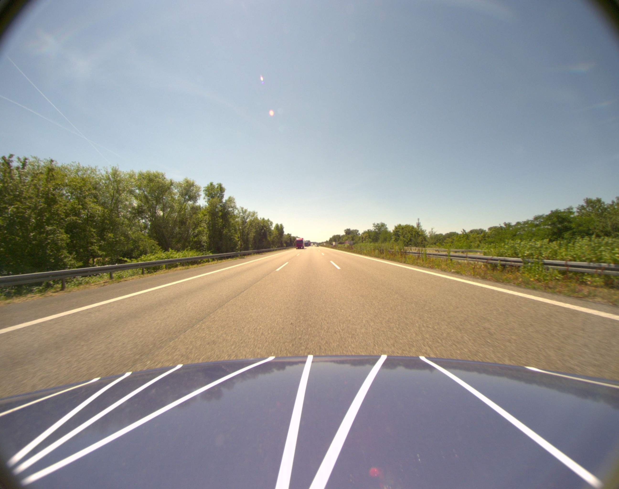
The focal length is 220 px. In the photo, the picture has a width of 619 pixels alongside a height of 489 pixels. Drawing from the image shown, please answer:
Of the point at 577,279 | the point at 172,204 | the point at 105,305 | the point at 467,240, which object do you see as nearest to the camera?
the point at 105,305

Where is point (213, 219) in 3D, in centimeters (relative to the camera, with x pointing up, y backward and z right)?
(367, -2899, -1295)

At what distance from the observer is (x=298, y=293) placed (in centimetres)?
741

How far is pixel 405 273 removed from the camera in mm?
10968

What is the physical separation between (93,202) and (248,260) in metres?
12.9

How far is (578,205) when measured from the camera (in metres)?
27.7

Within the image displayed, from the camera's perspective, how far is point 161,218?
26.8 metres

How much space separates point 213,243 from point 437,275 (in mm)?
25471

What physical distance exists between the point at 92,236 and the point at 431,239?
82681mm

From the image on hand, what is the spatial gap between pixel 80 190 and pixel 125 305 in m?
14.8

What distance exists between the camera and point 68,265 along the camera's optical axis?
1154cm

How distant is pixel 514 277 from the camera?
8.60 m

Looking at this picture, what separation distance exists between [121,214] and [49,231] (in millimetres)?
9725

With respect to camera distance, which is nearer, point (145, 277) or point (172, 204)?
point (145, 277)

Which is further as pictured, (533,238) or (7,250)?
(533,238)

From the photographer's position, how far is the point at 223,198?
30.3 m

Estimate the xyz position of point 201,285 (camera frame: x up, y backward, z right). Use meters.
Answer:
(-1.67, -9.33, -4.69)

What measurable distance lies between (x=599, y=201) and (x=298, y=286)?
3977 centimetres

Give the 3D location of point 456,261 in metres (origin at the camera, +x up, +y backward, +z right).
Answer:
(-0.96, -13.97, 9.35)

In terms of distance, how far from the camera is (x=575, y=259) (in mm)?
6756

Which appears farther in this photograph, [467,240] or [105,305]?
[467,240]

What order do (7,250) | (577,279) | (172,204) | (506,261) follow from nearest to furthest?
(577,279) → (506,261) → (7,250) → (172,204)

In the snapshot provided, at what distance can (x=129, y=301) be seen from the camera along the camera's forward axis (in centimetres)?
691
